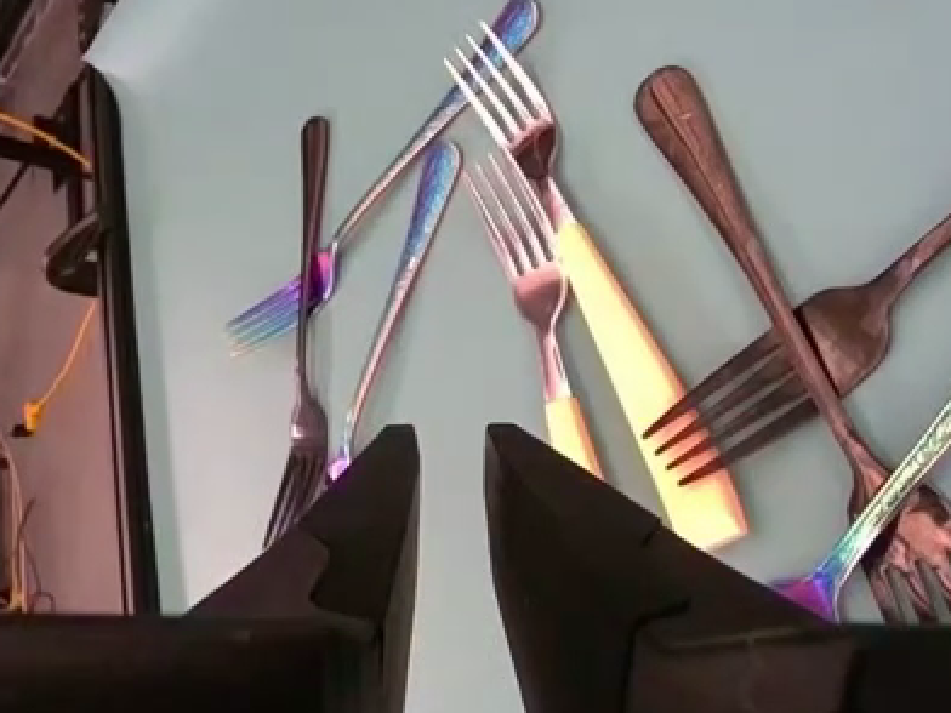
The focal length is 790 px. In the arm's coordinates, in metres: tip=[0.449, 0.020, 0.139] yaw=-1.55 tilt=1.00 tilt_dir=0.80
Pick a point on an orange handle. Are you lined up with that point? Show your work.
Orange handle: at (702, 512)
Going straight down, the gripper lands at: (826, 496)
Error right in the picture ≈ -0.030 m
Error up in the picture ≈ -0.003 m
Picture right, in the arm's axes = (cos(yaw), sin(yaw)) = (cos(-1.55), sin(-1.55)) = (0.021, -1.000)
Picture up, in the arm's axes = (-sin(yaw), cos(yaw)) = (1.000, 0.021)
Move = error right * picture right + error up * picture up = -0.030 * (0.021, -1.000) + (-0.003) * (1.000, 0.021) = (-0.004, 0.030) m
Goal = tip + move = (0.449, 0.020) + (-0.004, 0.030) = (0.445, 0.050) m
Distance to move = sqrt((-0.004)^2 + 0.030^2) = 0.030 m
Lined up (within 0.02 m)? 0.030 >= 0.02, so no
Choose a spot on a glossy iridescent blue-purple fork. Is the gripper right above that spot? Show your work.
Glossy iridescent blue-purple fork: at (265, 321)
Going straight down, the gripper lands at: (826, 496)
Error right in the picture ≈ -0.243 m
Error up in the picture ≈ 0.100 m
Picture right, in the arm's axes = (cos(yaw), sin(yaw)) = (cos(-1.55), sin(-1.55)) = (0.021, -1.000)
Picture up, in the arm's axes = (-sin(yaw), cos(yaw)) = (1.000, 0.021)
Move = error right * picture right + error up * picture up = -0.243 * (0.021, -1.000) + 0.100 * (1.000, 0.021) = (0.095, 0.245) m
Goal = tip + move = (0.449, 0.020) + (0.095, 0.245) = (0.544, 0.265) m
Distance to move = sqrt(0.095^2 + 0.245^2) = 0.263 m
Lined up (within 0.02 m)? 0.263 >= 0.02, so no
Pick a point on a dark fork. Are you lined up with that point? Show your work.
Dark fork: at (750, 403)
Going straight down, the gripper lands at: (826, 496)
Error right in the picture ≈ -0.013 m
Error up in the picture ≈ 0.025 m
Picture right, in the arm's axes = (cos(yaw), sin(yaw)) = (cos(-1.55), sin(-1.55)) = (0.021, -1.000)
Picture up, in the arm's axes = (-sin(yaw), cos(yaw)) = (1.000, 0.021)
Move = error right * picture right + error up * picture up = -0.013 * (0.021, -1.000) + 0.025 * (1.000, 0.021) = (0.025, 0.014) m
Goal = tip + move = (0.449, 0.020) + (0.025, 0.014) = (0.474, 0.034) m
Distance to move = sqrt(0.025^2 + 0.014^2) = 0.029 m
Lined up (within 0.02 m)? 0.029 >= 0.02, so no
